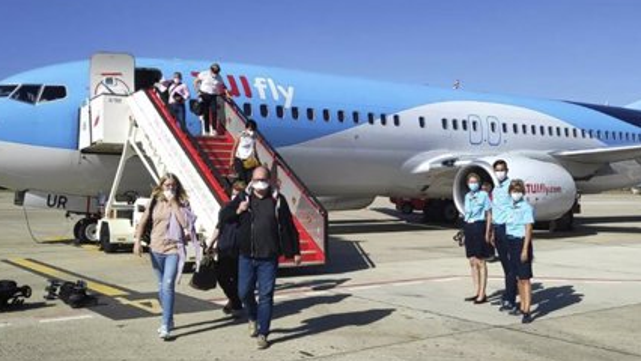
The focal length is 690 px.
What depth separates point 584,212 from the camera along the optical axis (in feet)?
104

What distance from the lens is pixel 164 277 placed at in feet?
21.7

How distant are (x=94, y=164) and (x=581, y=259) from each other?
9.37 m

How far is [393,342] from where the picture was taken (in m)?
6.29

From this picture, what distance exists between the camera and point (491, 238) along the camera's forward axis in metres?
8.17

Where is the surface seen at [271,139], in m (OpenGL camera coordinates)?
(-1.03, 0.88, -14.95)

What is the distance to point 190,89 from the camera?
14205 millimetres

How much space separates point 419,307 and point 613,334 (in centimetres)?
220

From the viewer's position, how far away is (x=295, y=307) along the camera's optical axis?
804 centimetres

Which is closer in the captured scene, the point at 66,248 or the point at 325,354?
the point at 325,354

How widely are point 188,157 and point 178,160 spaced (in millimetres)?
253

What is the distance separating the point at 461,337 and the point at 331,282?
3.66 meters

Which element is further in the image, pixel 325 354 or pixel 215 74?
pixel 215 74

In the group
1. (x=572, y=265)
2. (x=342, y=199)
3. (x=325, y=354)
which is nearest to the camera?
(x=325, y=354)

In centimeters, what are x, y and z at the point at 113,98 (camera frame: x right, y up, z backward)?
(-371, 148, -1293)

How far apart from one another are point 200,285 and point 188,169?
12.5 ft

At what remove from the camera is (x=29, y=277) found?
33.6 ft

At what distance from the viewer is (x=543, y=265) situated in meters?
11.7

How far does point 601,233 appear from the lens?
1854 cm

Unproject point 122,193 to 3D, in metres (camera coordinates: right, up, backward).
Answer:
(-3.89, -0.25, -14.18)

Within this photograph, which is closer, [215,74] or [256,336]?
[256,336]

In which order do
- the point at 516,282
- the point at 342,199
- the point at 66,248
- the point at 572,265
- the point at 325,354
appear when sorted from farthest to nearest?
the point at 342,199, the point at 66,248, the point at 572,265, the point at 516,282, the point at 325,354

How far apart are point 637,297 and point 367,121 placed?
9132 mm
